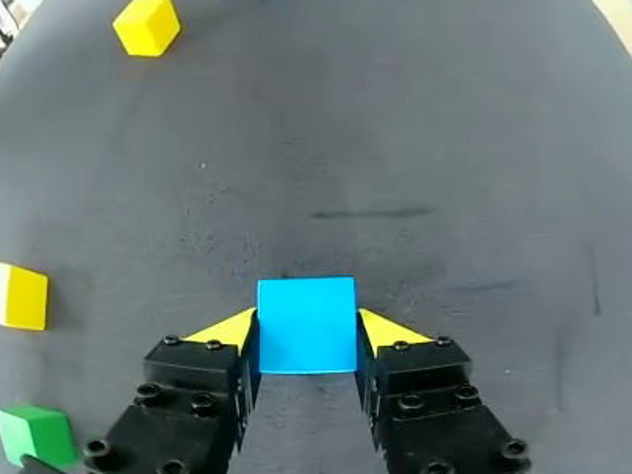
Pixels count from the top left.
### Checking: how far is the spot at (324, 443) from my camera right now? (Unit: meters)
It's about 0.118 meters away.

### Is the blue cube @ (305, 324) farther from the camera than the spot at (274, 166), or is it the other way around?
The spot at (274, 166) lies farther out.

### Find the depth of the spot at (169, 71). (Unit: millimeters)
Approximately 169 millimeters.

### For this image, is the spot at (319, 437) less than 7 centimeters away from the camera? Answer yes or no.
No

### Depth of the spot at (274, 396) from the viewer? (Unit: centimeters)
About 12.3 centimeters.

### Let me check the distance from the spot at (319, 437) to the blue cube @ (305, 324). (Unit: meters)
Around 0.060 meters, point to point.

